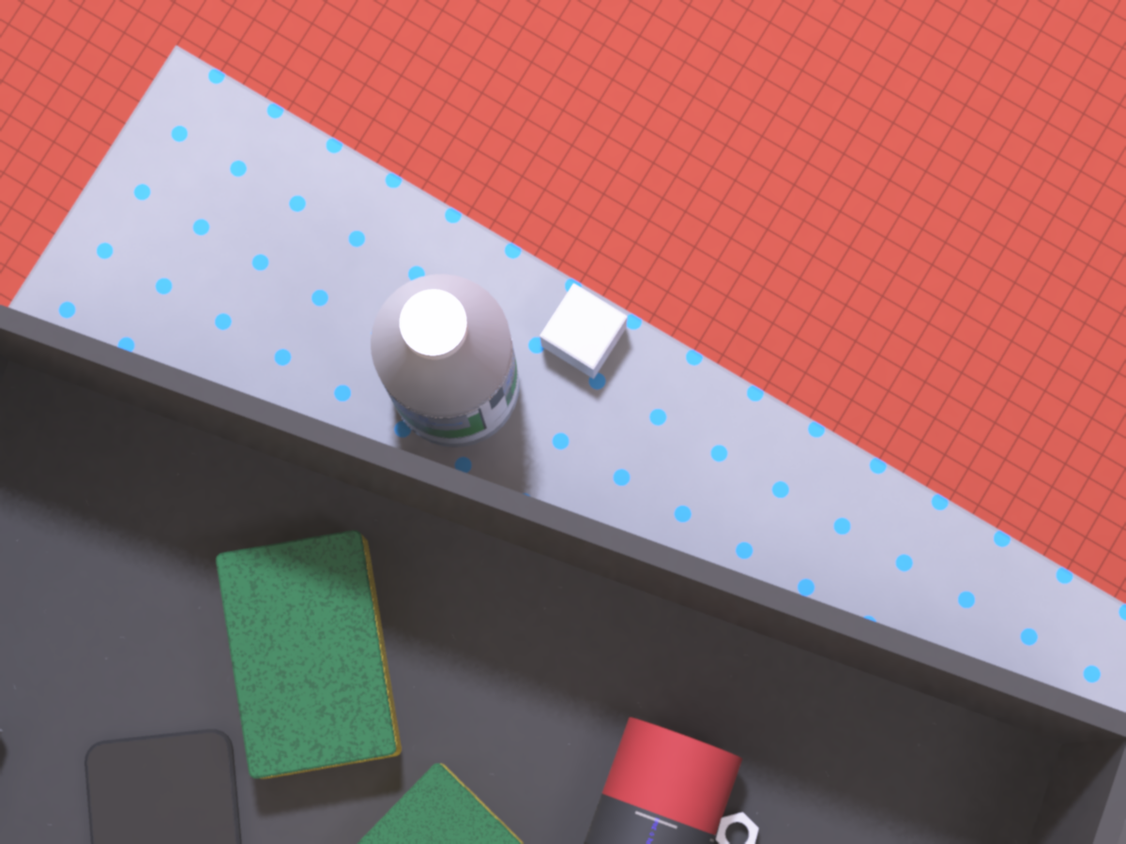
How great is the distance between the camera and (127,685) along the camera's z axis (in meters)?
1.317

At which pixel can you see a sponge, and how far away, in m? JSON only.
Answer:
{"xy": [308, 655], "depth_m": 1.278}

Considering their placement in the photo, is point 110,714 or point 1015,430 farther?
point 1015,430

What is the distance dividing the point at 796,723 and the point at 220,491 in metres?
0.320

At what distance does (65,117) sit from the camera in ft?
7.604

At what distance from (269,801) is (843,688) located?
0.298 meters

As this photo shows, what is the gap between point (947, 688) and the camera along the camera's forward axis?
1232mm

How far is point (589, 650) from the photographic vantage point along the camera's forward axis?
1.316 meters

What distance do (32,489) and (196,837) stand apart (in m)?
0.200

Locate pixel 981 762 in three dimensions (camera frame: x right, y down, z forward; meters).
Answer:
(0.213, 0.174, 1.305)

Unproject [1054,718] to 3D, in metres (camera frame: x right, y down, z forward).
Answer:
(0.227, 0.137, 1.182)

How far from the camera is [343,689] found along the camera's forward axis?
127.6cm

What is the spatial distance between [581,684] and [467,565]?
84 millimetres

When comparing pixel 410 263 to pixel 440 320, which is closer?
pixel 440 320

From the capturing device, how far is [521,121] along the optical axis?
2.311 m

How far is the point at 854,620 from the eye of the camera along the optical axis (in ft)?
3.771

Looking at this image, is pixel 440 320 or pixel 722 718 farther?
pixel 722 718

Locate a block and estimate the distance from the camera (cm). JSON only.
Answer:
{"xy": [583, 331], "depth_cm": 130.9}

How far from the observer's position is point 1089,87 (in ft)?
7.569
